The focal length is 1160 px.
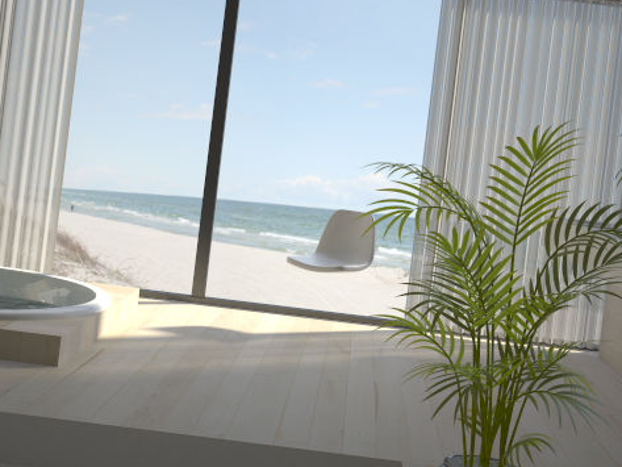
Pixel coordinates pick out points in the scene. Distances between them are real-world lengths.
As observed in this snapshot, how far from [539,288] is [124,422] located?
5.23ft

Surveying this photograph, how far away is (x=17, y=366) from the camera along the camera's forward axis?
4754 mm

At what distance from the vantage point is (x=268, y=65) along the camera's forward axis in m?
17.1

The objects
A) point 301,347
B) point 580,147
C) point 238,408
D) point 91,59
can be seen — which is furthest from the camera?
point 91,59

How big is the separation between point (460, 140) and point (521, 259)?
0.78m

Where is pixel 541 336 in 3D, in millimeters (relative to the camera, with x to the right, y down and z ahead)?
(1343, 595, 6824)

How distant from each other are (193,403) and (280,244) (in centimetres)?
1282

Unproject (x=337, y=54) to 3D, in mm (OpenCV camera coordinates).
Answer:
(387, -2641, 17042)

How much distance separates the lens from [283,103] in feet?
56.1

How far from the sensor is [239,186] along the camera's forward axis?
17.2 meters

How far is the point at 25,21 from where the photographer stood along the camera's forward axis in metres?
6.79

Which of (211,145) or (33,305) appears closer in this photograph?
(33,305)

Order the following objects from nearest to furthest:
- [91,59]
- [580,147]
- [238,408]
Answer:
[238,408] → [580,147] → [91,59]

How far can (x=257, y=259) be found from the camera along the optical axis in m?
17.3

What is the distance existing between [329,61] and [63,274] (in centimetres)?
492

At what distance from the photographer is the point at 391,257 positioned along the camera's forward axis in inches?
676

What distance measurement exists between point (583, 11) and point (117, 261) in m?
11.3

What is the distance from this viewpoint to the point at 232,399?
4.61 m

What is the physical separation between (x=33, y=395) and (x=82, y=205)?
12709mm

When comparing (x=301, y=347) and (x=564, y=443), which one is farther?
(x=301, y=347)

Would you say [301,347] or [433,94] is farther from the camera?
[433,94]

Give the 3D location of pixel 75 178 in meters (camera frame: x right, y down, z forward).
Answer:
(-3.36, -0.80, 16.71)

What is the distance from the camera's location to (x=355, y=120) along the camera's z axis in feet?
56.1
